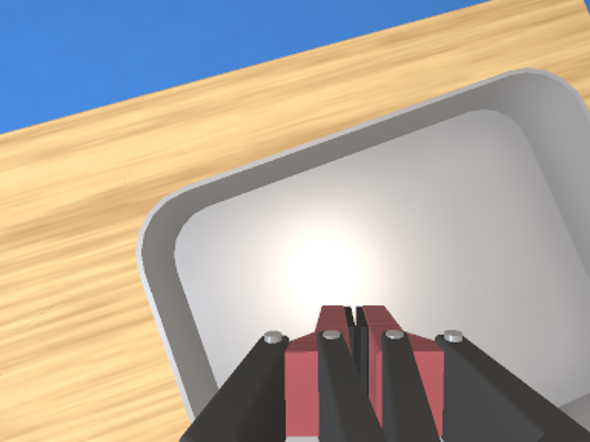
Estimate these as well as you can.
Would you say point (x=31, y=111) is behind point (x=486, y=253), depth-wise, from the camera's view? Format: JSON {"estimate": true}
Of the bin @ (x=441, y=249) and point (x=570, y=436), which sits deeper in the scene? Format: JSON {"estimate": "bin @ (x=441, y=249)"}
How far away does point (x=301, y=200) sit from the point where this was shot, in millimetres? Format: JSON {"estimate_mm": 317}
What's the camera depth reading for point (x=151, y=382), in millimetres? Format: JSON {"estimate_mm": 307}
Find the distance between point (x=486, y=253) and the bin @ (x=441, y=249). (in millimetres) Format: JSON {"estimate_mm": 36}
